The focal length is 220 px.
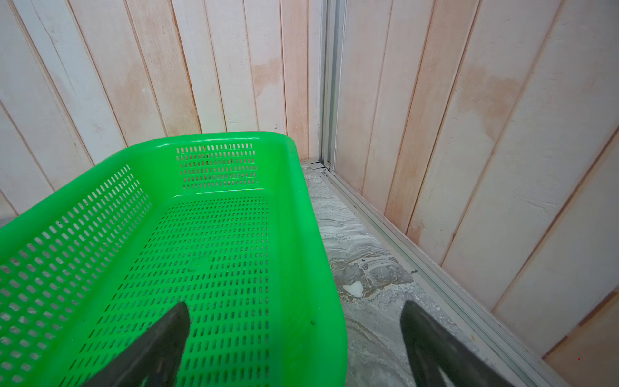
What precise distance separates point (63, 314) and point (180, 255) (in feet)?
0.352

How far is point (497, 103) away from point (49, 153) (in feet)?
2.184

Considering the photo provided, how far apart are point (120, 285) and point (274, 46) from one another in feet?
1.418

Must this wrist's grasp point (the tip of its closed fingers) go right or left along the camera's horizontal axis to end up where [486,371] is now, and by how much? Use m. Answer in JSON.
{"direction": "right", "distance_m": 0.052}

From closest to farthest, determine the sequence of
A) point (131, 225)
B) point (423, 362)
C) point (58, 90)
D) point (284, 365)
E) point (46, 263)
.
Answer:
point (423, 362) < point (284, 365) < point (46, 263) < point (131, 225) < point (58, 90)

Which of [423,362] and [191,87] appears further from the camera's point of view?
[191,87]

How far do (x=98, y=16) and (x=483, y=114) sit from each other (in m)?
0.547

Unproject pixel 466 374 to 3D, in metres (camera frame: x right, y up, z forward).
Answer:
(0.048, -0.049, 0.061)

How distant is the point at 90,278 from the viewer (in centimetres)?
23.2

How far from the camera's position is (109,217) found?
269 mm

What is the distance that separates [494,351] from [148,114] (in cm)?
57.9

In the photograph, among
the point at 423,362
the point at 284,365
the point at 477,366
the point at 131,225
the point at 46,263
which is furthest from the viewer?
the point at 131,225

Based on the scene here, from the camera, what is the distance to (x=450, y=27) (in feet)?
0.781

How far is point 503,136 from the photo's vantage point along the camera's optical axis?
0.209 meters

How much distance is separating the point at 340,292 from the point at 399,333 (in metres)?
0.062

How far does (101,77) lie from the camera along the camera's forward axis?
36.8cm

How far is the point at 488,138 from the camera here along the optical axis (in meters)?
0.222

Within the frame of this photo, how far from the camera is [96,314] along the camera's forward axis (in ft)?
0.720

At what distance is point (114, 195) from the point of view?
0.284m

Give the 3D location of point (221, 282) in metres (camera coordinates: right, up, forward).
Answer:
(-0.086, -0.097, 0.245)

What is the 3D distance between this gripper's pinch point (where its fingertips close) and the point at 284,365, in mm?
116

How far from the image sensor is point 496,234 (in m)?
0.230

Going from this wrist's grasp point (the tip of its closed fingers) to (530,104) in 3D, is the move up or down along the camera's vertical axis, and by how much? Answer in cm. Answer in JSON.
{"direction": "up", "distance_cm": 12.0}

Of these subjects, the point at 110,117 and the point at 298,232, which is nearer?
the point at 298,232

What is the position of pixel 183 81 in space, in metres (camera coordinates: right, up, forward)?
(-0.211, 0.190, 0.403)

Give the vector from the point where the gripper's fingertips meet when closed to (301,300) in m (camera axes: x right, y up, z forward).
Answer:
(0.002, -0.020, 0.054)

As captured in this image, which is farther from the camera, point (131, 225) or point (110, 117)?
point (110, 117)
